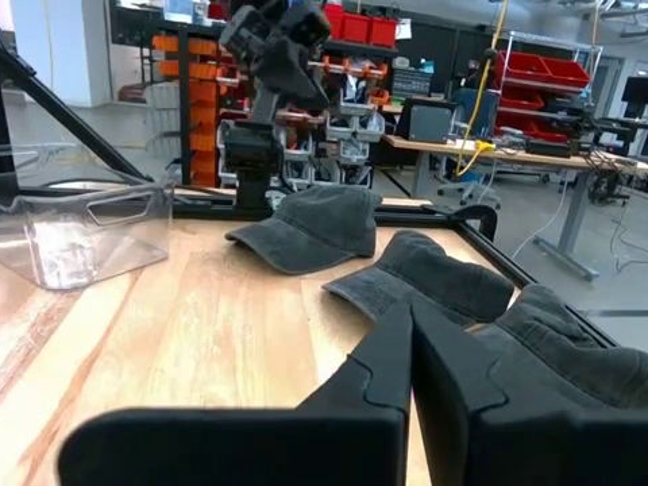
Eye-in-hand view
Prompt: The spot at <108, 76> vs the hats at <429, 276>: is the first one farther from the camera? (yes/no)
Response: yes

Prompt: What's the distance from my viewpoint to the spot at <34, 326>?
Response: 0.44m

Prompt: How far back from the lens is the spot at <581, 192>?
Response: 3.07m

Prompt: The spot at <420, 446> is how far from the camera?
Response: 0.33m

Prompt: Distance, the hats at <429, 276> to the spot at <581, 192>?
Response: 3.15m

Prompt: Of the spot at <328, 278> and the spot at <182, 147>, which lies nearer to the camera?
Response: the spot at <328, 278>

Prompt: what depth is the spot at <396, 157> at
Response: 2.82m

